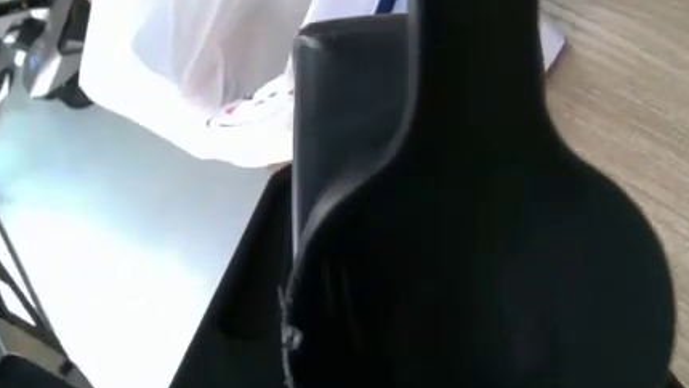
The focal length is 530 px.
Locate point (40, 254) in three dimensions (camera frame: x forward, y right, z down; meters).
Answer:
(2.120, -1.238, 0.246)

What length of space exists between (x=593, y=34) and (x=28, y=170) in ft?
8.382

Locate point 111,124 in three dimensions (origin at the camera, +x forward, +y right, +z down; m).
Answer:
(1.984, -0.882, -0.263)

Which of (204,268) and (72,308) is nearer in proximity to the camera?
(204,268)

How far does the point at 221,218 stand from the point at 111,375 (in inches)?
27.04

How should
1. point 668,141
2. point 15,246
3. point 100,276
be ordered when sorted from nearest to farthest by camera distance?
point 668,141, point 100,276, point 15,246

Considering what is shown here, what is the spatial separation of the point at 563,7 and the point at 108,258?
183.1 cm

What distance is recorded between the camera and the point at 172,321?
5.170 ft

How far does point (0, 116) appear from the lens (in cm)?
262.6

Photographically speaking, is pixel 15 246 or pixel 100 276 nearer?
pixel 100 276

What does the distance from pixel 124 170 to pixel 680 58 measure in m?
1.871

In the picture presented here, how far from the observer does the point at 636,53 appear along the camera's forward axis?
282mm

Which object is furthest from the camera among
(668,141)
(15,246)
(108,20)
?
(15,246)

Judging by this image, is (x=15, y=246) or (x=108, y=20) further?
(x=15, y=246)

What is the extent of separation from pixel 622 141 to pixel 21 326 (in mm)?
509

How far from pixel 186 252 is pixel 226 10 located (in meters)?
1.227

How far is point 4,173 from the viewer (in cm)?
246.7

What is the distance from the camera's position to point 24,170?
2348mm

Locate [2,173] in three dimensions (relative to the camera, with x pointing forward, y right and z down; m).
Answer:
(2.480, -1.628, -0.095)

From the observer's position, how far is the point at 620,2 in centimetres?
29.1

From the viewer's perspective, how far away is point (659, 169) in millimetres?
266

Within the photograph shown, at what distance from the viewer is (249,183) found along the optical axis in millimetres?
1509

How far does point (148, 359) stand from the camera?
5.271 ft
